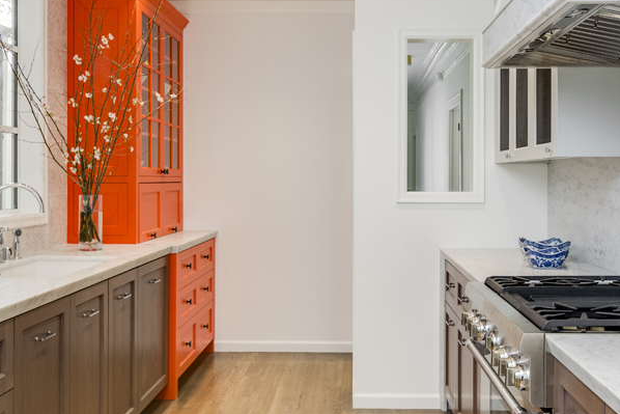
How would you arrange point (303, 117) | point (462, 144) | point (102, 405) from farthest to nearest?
point (303, 117) > point (462, 144) > point (102, 405)

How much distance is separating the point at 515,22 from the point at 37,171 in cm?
273

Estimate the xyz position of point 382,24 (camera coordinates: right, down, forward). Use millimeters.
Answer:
(411, -1037, 3485)

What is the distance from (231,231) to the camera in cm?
472

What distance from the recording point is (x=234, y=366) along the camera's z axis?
437 cm

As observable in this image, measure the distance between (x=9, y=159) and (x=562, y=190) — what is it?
296cm

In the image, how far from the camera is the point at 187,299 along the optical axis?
3982 millimetres

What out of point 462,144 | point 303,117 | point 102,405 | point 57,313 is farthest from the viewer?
point 303,117

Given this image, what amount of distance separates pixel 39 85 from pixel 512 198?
270 centimetres

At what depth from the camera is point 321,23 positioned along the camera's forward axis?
463 centimetres

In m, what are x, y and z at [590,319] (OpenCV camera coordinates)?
(0.76, 0.30, 1.65)

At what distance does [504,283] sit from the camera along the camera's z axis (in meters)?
2.23

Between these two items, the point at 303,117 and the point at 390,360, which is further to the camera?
the point at 303,117

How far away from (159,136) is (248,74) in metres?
0.93

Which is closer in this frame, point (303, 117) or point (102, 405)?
point (102, 405)

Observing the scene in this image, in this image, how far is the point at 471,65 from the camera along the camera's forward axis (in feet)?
11.5

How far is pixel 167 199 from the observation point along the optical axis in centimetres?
431

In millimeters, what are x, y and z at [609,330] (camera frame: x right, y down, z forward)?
(775, 319, 1577)

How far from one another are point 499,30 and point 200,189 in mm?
3106

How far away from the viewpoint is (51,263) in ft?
10.5

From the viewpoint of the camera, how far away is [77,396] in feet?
8.17

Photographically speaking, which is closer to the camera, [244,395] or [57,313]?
[57,313]

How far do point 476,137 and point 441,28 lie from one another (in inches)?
25.6
